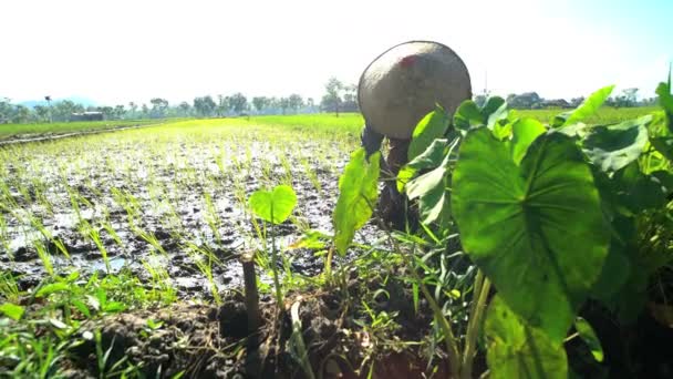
Q1. Measure longest side of the plant stem at column 275, row 266.
A1. about 21 cm

Q2. please estimate depth for the conical straw hat at column 411, row 86
A2. about 174 cm

Q3. How long is the conical straw hat at column 411, row 86 at its longest point?
A3. about 44 cm

